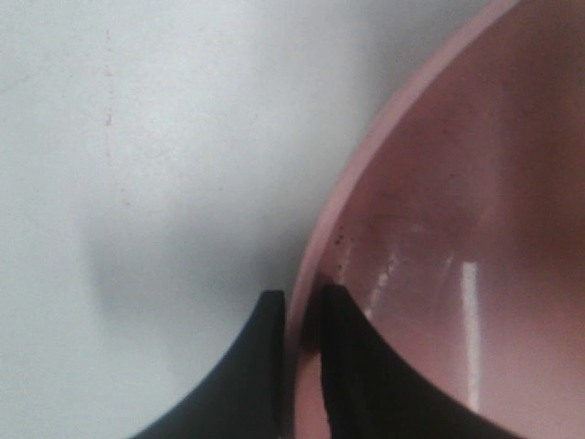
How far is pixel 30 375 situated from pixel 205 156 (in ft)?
0.27

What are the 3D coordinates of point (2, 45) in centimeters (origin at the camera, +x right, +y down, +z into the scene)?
(-6.8, -3.7, 10.7)

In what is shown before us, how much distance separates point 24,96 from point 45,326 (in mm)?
61

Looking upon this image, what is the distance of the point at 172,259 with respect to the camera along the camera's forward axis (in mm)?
121

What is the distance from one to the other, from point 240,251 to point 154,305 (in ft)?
0.09

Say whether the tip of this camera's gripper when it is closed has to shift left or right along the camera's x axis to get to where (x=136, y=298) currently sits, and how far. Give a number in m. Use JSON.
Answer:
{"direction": "left", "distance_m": 0.042}

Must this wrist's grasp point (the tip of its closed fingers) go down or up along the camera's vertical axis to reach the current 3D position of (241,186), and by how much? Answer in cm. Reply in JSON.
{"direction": "up", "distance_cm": 3.6}

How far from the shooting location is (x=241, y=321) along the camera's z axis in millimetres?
127

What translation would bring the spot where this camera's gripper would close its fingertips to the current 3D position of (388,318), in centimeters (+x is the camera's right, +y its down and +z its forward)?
(2.6, 0.1, 0.6)

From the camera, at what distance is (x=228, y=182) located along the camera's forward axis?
11.6cm

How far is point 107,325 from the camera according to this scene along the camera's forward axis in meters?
0.13

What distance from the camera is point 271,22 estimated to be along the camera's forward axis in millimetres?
106

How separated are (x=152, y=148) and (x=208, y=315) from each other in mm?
47

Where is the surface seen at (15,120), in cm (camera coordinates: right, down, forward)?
(-6.7, -2.0, 11.2)

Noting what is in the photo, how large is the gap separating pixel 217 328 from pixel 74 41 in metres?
0.08

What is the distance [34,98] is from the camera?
0.11 meters

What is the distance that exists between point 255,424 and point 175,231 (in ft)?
0.22

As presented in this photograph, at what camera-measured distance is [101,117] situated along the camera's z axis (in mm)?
112

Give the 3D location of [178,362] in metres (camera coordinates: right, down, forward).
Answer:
(-0.032, 0.045, 0.129)

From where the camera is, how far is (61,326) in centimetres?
12.6

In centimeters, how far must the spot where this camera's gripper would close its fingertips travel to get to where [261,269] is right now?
1.6

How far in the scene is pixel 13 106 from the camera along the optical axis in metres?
0.11
